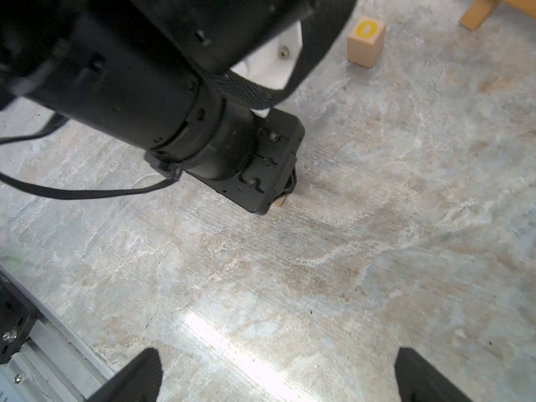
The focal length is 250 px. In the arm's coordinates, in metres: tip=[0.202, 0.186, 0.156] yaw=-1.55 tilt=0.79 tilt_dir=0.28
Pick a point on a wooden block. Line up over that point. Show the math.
Wooden block: at (365, 40)
Going straight down, the gripper lands at: (323, 326)
Gap right in the picture ≈ 0.059 m
Gap up in the picture ≈ 0.262 m
Picture right, in the arm's axes = (cos(yaw), sin(yaw)) = (cos(-1.55), sin(-1.55)) = (0.021, -1.000)
Picture up, in the arm's axes = (-sin(yaw), cos(yaw)) = (1.000, 0.021)
Move = gap right × picture right + gap up × picture up = 0.059 × (0.021, -1.000) + 0.262 × (1.000, 0.021) = (0.263, -0.053) m
Goal = tip + move = (0.202, 0.186) + (0.263, -0.053) = (0.465, 0.133) m
Distance to move = √(0.263² + (-0.053)²) = 0.268 m
Lined up before moving (within 0.02 m)? 0.268 ≥ 0.02, so no
